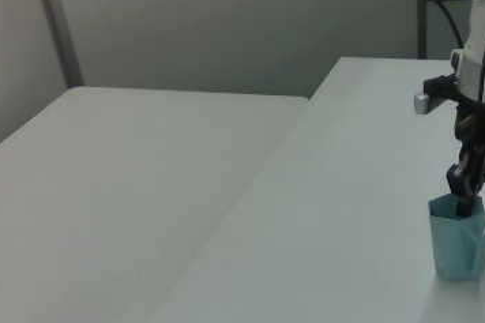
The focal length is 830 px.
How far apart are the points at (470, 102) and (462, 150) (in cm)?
6.3
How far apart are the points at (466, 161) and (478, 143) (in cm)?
2.8
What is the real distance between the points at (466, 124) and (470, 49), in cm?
9.8
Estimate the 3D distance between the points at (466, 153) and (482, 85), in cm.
10.0
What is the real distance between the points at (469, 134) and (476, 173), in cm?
7.2
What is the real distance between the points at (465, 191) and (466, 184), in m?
0.01
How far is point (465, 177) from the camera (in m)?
1.10
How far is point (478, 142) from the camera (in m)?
1.09
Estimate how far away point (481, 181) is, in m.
1.16
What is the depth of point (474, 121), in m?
1.08
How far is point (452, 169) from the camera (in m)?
1.10
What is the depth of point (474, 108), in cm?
107.2
